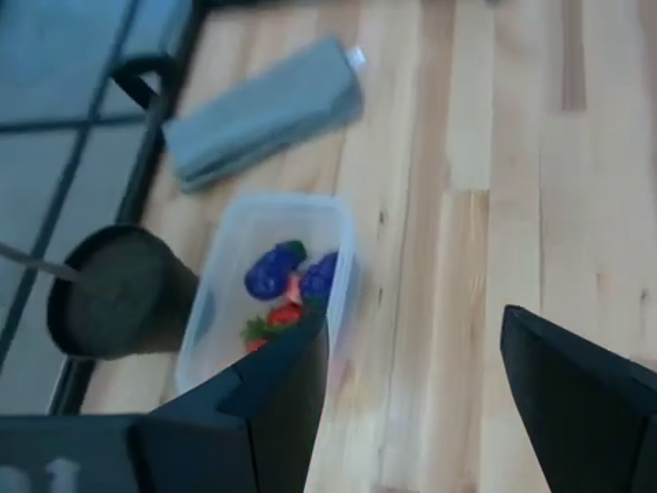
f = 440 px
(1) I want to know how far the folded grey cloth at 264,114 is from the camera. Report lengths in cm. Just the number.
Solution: 52.3
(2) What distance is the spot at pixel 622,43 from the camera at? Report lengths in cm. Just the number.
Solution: 40.7
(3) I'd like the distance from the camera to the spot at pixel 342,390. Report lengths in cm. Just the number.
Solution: 38.7
